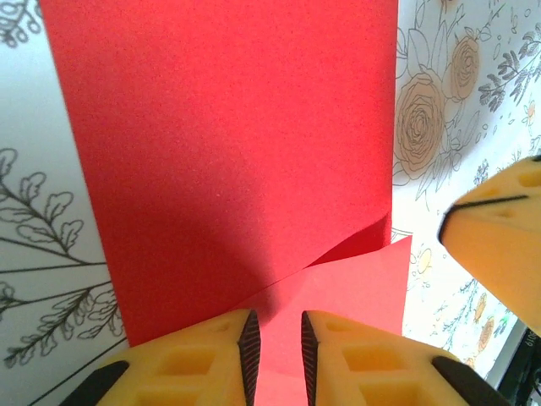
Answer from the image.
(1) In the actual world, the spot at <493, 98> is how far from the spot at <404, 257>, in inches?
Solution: 4.0
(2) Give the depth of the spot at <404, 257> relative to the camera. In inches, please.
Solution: 5.6
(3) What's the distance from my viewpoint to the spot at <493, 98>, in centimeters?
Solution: 17.0
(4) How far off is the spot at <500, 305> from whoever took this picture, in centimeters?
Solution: 25.5
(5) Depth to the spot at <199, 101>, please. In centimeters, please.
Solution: 7.1
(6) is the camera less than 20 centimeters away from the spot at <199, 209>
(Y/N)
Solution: Y
